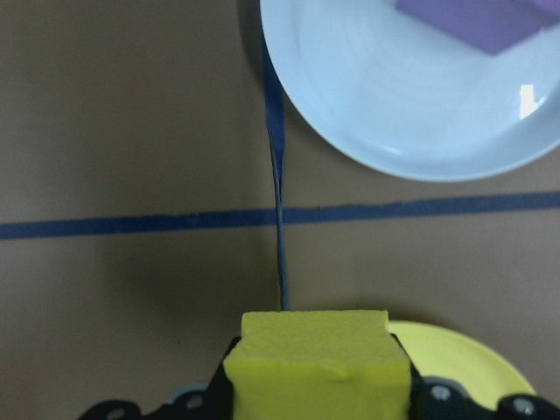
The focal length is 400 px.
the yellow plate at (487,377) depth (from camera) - 25.1 cm
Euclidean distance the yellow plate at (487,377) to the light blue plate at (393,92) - 18.4 cm
